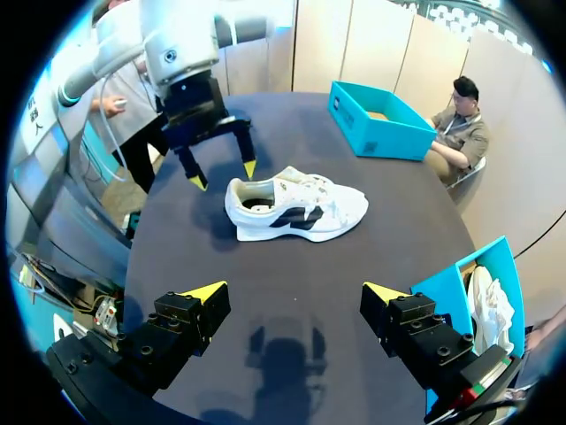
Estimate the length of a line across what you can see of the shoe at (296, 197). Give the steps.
True span ≈ 13.1 cm
Edges: (296, 169), (296, 236)
Span in pixels = 236 - 169 = 67 px
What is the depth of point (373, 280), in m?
0.34
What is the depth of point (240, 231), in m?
0.36
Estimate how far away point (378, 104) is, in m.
0.71
